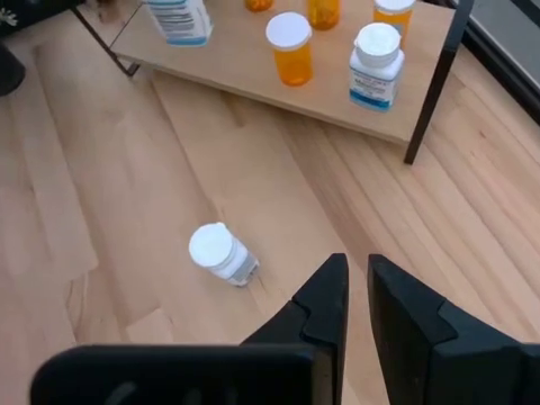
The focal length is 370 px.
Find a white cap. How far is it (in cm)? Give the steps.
Position in the image: (287, 27)
Edges: (268, 41), (308, 21)
Apparent size = sqrt((308 - 268)**2 + (41 - 21)**2) = 45 px
True size ~ 4.5 cm
Depth = focal length * true size / apparent size = 370 * 4.5 / 45 = 37.0 cm
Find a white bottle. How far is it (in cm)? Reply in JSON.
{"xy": [377, 56], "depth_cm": 33.0}
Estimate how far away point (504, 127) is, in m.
0.438
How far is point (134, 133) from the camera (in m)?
0.466
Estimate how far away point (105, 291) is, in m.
0.396
